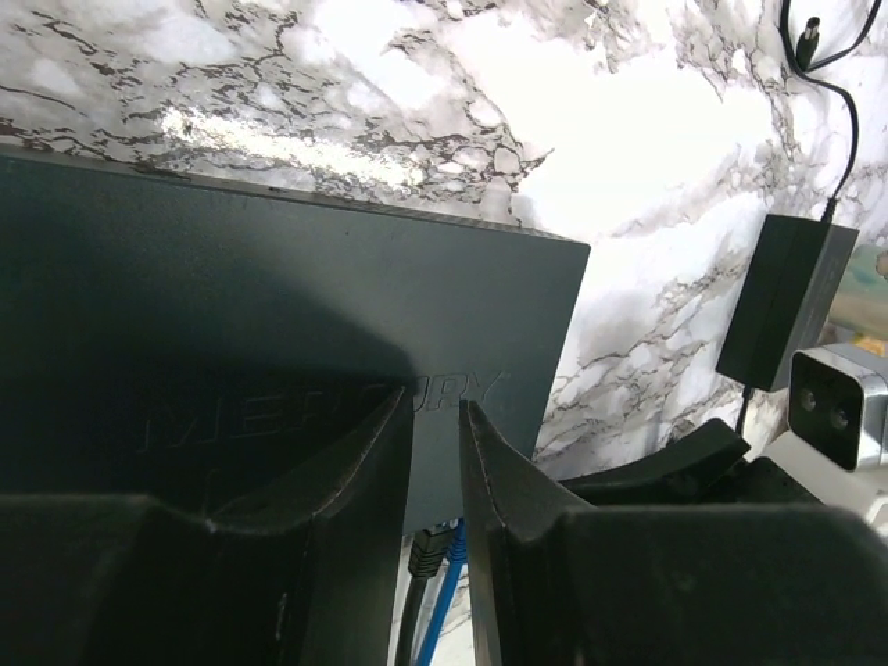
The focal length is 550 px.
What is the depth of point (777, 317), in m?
0.33
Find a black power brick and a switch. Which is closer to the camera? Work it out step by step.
Black power brick: at (790, 297), depth ≈ 31.9 cm
Switch: at (279, 307), depth ≈ 11.7 cm
Compare the depths: 11.7 < 31.9
Answer: switch
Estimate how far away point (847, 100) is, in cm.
32.2
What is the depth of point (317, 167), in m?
0.14
